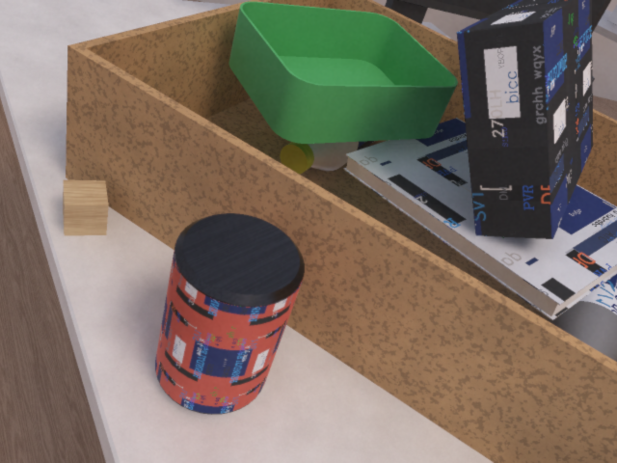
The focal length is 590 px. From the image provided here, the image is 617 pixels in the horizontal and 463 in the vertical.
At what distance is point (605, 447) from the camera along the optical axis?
35.2cm

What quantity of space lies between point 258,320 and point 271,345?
3.5 cm

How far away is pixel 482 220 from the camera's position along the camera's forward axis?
44.4cm

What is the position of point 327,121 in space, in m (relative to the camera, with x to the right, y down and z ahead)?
(0.016, -0.092, 0.497)

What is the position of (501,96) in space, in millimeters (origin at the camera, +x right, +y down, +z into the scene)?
(131, -91, 398)

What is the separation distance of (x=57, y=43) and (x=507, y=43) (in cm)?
51.2

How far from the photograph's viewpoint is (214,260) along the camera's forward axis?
32.4 cm

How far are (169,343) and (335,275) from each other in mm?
118

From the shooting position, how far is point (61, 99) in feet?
1.956

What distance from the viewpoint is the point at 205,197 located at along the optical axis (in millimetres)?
434

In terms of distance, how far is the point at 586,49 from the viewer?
1.719 feet

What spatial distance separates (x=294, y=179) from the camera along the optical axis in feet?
1.262

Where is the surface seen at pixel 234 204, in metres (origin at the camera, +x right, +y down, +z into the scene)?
(-0.052, -0.019, 0.422)

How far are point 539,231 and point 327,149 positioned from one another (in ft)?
0.738

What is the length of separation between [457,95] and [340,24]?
0.180 meters

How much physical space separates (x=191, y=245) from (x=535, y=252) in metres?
0.263

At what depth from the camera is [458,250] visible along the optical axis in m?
0.461

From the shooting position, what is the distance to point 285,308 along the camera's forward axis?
1.091ft
